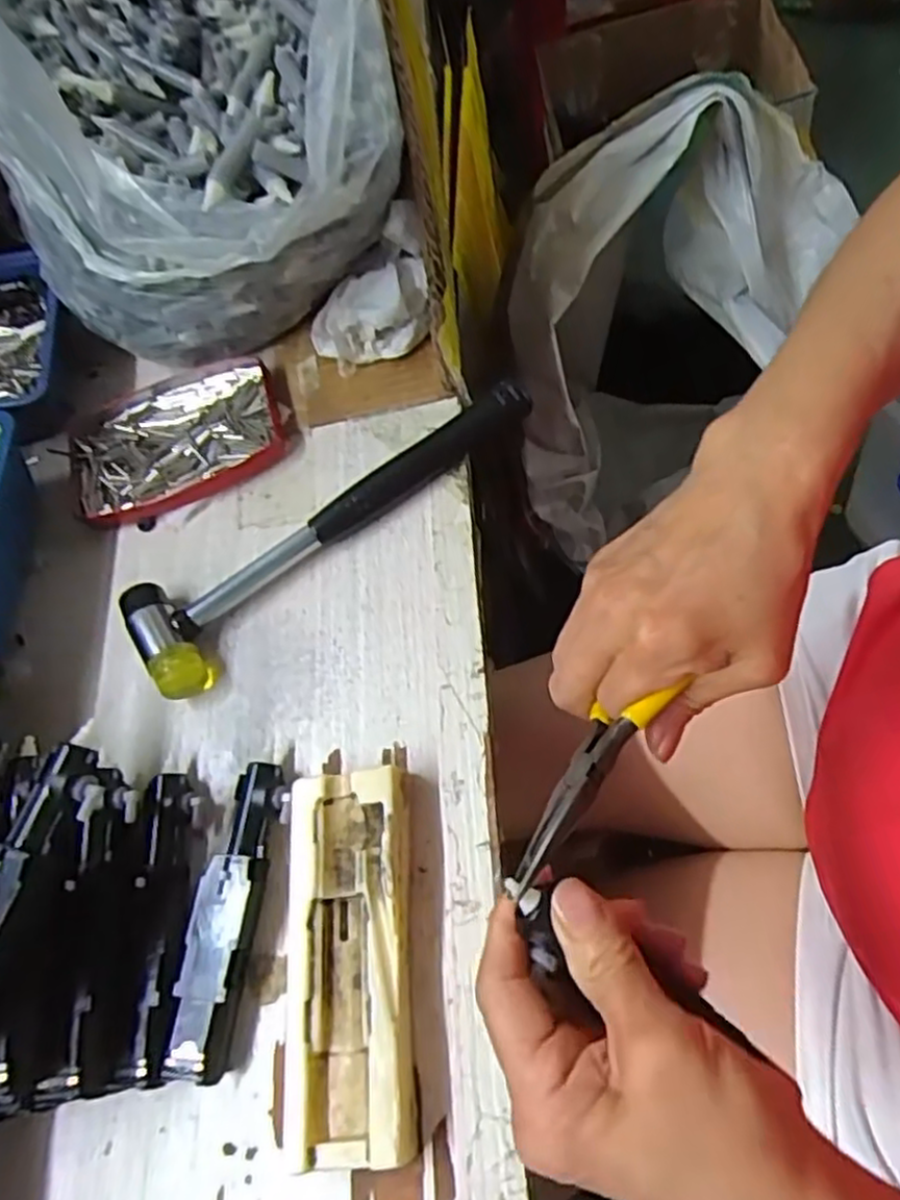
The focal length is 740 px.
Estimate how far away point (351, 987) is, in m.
0.280
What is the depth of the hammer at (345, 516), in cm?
38.2
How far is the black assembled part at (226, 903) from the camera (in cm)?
31.0
